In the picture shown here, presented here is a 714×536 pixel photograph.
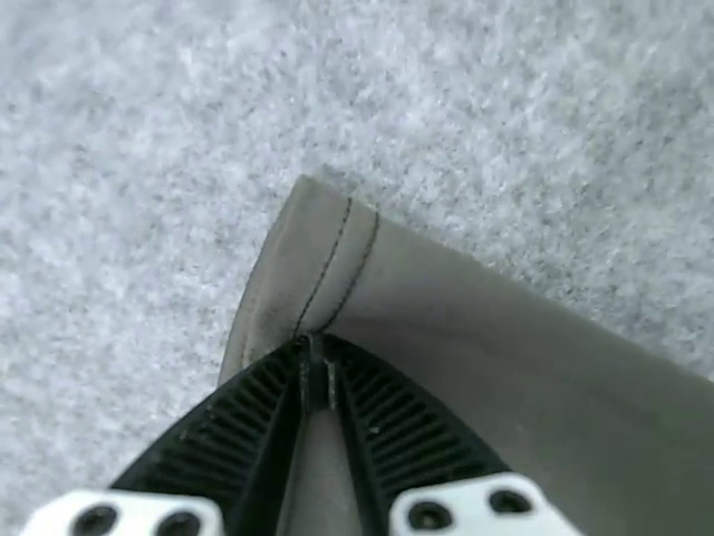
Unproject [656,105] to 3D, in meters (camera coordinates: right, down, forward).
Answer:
(0.064, -0.032, 0.104)

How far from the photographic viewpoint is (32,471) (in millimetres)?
128

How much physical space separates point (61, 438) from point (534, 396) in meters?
0.115

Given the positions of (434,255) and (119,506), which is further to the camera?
(434,255)

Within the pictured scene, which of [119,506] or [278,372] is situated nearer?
[119,506]

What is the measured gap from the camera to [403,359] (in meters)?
0.118

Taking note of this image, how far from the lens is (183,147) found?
10.4 centimetres

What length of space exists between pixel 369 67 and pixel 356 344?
60 millimetres

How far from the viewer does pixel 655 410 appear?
0.399 feet

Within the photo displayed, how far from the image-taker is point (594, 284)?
0.379 feet

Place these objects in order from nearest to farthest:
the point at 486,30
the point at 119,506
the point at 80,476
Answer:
1. the point at 119,506
2. the point at 486,30
3. the point at 80,476

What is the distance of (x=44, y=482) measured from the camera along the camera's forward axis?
0.129 metres

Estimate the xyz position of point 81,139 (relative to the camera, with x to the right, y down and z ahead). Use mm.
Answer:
(-53, -25, 103)

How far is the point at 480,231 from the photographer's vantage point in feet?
0.365

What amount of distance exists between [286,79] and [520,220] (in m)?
0.058

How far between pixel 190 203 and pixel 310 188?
26 mm

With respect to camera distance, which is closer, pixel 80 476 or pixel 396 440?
pixel 396 440

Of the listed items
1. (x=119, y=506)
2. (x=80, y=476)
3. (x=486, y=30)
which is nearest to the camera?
(x=119, y=506)

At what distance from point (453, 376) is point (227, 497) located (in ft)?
0.198

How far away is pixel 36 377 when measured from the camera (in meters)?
0.120

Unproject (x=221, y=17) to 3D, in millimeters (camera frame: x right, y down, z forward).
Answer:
(-23, -47, 97)

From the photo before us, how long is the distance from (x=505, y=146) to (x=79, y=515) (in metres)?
0.098

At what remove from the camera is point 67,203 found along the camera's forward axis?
10.7 centimetres
